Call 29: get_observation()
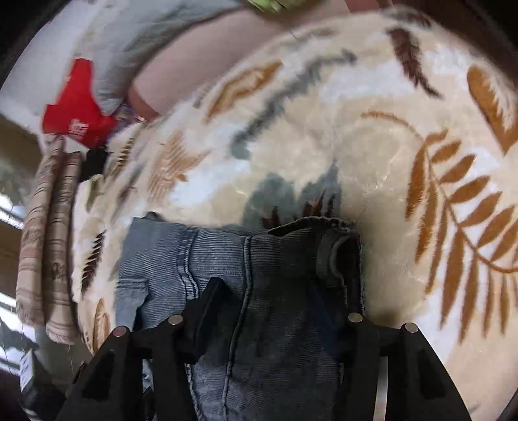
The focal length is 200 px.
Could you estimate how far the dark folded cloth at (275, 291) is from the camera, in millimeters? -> 100 mm
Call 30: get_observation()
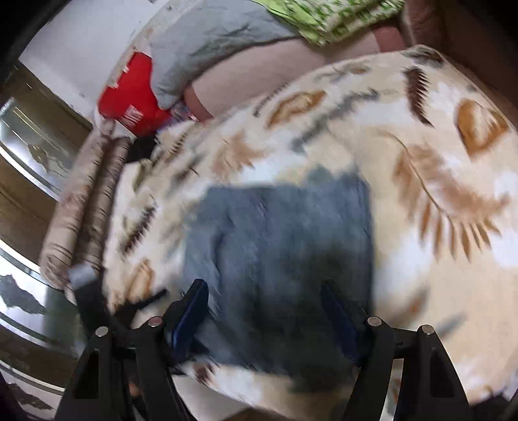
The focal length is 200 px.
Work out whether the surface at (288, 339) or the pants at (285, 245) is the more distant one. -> the pants at (285, 245)
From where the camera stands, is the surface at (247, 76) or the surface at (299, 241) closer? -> the surface at (299, 241)
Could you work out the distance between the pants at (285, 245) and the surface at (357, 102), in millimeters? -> 268 mm
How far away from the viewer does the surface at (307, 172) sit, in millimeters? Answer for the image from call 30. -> 254 mm
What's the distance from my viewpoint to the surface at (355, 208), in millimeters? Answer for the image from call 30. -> 179 mm
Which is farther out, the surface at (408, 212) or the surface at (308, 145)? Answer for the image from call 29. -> the surface at (308, 145)
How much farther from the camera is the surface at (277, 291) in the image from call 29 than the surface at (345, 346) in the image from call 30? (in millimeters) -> 32 mm
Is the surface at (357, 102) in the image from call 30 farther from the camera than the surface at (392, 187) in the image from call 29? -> yes
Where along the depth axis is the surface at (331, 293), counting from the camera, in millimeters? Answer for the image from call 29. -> 85 mm
